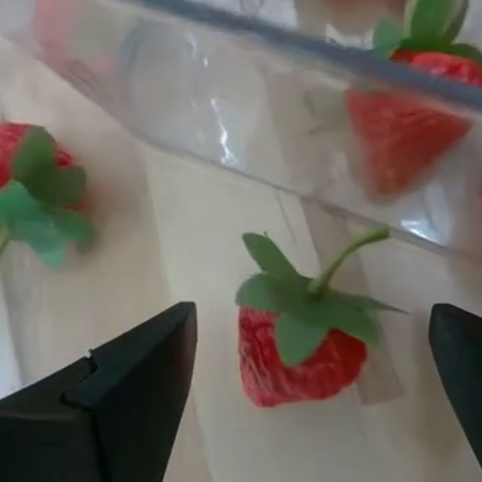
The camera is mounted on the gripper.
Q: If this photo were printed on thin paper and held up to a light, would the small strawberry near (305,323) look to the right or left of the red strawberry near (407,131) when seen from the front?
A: left
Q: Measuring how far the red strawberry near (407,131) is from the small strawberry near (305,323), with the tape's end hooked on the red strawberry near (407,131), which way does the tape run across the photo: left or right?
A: left
